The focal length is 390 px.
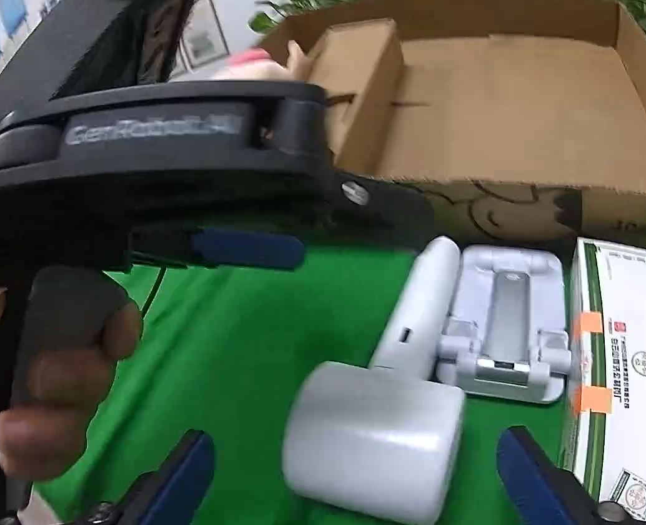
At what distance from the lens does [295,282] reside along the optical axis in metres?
0.242

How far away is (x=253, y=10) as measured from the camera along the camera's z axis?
132.8cm

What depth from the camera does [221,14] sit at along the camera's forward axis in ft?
4.566

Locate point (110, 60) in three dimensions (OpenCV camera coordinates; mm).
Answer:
(-66, -66, 95)

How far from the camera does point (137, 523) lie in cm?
6.1

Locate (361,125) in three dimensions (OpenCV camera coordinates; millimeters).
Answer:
(30, -114, 305)

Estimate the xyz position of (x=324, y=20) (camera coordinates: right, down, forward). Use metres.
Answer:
(-0.005, -0.359, 0.488)

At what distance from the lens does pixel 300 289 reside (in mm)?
238

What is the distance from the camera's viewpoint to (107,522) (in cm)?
6.0

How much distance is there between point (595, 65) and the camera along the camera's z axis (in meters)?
0.278

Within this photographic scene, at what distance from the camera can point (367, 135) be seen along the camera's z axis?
1.006 feet

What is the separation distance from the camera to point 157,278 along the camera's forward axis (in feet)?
0.970
